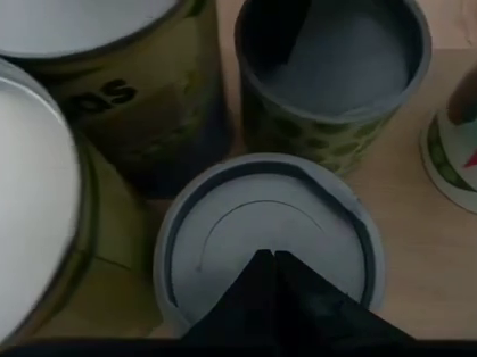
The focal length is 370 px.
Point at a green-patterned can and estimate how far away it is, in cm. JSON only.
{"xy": [336, 68], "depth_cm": 12.5}
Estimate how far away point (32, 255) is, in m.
0.064
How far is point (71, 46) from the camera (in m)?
0.077
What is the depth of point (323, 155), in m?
0.137
